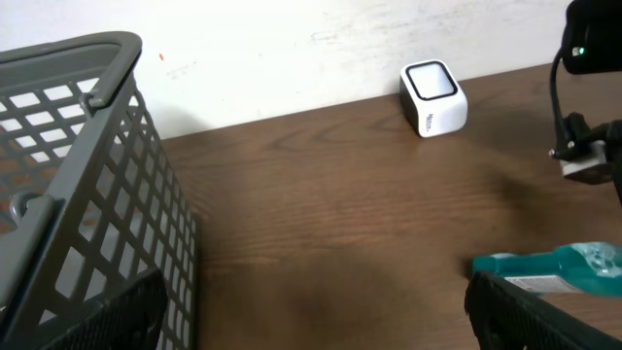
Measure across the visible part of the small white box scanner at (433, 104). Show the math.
True size ~ 13.8 cm
Edges: (423, 61), (441, 133)
Size in the image = sqrt((441 - 423)**2 + (133 - 61)**2) = 74 px
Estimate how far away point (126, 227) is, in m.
0.24
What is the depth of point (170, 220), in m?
0.33
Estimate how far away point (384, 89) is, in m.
0.67
